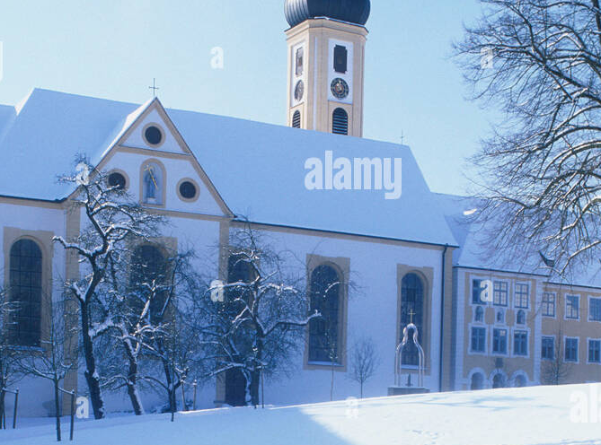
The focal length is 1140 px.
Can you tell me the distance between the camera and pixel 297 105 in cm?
7336

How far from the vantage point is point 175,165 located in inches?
1984

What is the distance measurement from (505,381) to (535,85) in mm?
33760

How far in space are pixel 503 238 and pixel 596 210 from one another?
8.84ft

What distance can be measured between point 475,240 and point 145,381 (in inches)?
855

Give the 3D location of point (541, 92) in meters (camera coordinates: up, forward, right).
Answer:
(3.30, 28.67, 6.13)

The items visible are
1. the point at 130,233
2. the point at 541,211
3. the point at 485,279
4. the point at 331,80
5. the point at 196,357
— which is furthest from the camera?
the point at 331,80

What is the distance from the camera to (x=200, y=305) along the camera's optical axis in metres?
46.4

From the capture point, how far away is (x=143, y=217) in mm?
40456

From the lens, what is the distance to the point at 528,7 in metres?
28.4

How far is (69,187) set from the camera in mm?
48591

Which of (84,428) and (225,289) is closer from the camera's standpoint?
(84,428)

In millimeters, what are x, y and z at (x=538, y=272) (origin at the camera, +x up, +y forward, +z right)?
(-2771, 62626, 13222)

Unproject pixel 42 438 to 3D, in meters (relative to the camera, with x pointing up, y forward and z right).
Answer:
(-5.11, 27.21, -6.09)

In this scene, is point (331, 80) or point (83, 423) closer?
point (83, 423)

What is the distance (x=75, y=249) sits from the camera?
1448 inches

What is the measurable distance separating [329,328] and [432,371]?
633 centimetres

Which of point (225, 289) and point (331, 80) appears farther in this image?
point (331, 80)

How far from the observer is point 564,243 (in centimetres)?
2818

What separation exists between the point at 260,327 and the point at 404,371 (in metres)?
14.4

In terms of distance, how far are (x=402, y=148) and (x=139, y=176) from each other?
61.8ft

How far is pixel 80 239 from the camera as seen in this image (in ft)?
137

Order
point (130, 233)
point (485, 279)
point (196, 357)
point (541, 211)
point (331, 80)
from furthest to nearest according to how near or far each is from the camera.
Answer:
1. point (331, 80)
2. point (485, 279)
3. point (196, 357)
4. point (130, 233)
5. point (541, 211)
